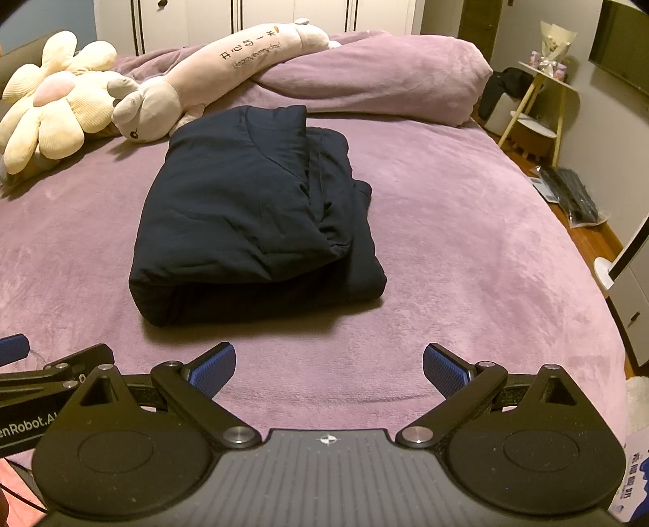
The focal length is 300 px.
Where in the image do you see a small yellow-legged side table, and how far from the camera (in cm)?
(537,126), 155.8 cm

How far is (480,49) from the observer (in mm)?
2243

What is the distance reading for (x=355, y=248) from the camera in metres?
0.301

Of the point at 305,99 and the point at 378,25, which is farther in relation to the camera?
the point at 378,25

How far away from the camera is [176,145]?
368 mm

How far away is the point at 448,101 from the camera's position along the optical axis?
0.618 meters

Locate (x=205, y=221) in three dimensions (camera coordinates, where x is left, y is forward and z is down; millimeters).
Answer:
(114, 261, -51)

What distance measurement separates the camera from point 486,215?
441 mm

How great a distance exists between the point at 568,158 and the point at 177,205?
2.329 m

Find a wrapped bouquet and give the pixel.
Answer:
(556, 44)

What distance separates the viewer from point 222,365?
0.358ft

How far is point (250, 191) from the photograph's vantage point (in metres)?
0.272

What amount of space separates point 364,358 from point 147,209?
0.285 meters

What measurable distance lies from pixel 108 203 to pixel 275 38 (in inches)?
22.36

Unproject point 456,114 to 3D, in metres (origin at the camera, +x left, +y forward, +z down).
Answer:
(-0.327, 0.650, -0.419)

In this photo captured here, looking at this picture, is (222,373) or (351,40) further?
(351,40)

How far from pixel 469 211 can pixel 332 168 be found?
0.803ft

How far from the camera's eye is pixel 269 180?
0.277 meters

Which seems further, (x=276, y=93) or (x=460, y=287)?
(x=276, y=93)
